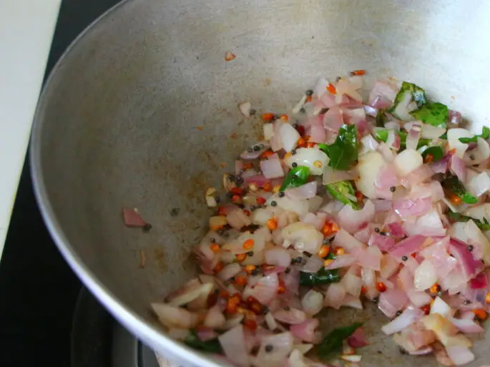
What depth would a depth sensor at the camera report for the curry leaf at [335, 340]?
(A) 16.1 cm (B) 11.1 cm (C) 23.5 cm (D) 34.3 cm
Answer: D
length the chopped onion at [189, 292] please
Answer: 1.9 cm
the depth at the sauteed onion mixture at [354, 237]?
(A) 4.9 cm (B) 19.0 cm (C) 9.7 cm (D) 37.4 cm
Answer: D
